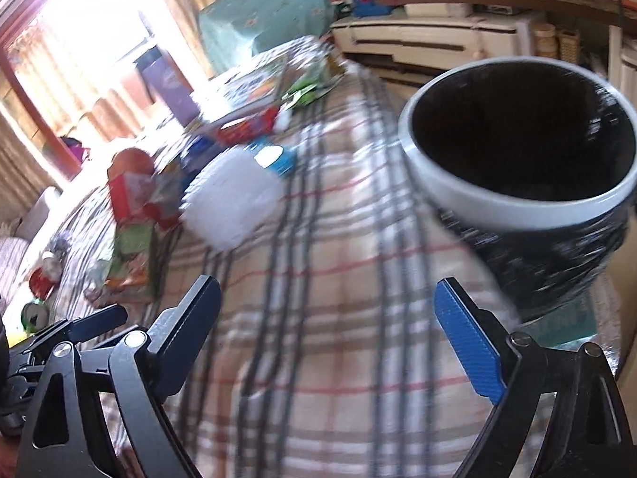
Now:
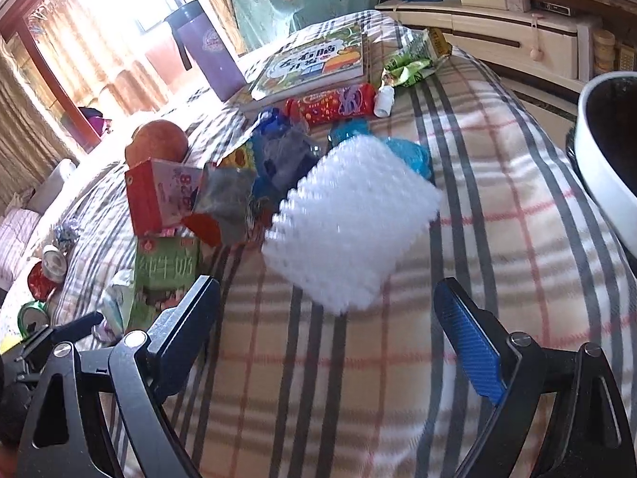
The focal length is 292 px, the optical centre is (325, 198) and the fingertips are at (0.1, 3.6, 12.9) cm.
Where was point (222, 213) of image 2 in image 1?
[165, 203]
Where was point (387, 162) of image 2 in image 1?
[243, 163]
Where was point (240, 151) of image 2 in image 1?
[173, 165]
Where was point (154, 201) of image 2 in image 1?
[125, 201]
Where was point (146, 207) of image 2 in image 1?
[120, 203]
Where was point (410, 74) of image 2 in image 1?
[300, 97]
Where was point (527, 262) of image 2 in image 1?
[342, 216]
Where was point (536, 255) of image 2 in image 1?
[350, 210]
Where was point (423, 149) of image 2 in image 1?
[293, 152]
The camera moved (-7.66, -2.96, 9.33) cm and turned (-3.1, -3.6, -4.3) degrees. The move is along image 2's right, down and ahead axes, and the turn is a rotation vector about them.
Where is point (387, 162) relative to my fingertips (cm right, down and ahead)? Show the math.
Same point in image 1: (243, 163)
Lens distortion: small
With the camera's turn undone = (243, 163) rotated by (3.1, 3.6, 4.3) degrees = (265, 142)
Parallax in x = 265 - 387 = -122 px
Pixels from centre = 265 - 325 = -60 px
Depth = (focal length * move right - pixels from centre * move ahead) / parallax = (292 * (-7.66) - (-60) * 9.33) / (-122) = (-2236.72 - (-559.8)) / (-122) = -1676.92 / (-122) = 13.7 cm
Right of the camera = (x - centre x) * depth / focal length = (387 - 325) * 13.7 / 292 = 2.9 cm
Down from the camera = (y - centre y) * depth / focal length = (162 - 198) * 13.7 / 292 = -1.7 cm
Offset = (right, down, depth) - fingertips = (2.9, -1.7, 13.7) - (0.1, 3.6, 12.9) = (2.8, -5.3, 0.8) cm
If I closed now, would that point be between the fingertips? no
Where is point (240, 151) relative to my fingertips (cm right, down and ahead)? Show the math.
Same point in image 1: (173, 165)
Lens distortion: too large to triangulate
Depth by eye ~ 16.1 cm
Right of the camera ~ -4.8 cm
Down from the camera ~ -2.7 cm
Offset = (right, down, depth) - fingertips = (-4.8, -2.7, 16.1) - (0.1, 3.6, 12.9) = (-4.9, -6.3, 3.2) cm
If I closed now, would that point be between the fingertips? no
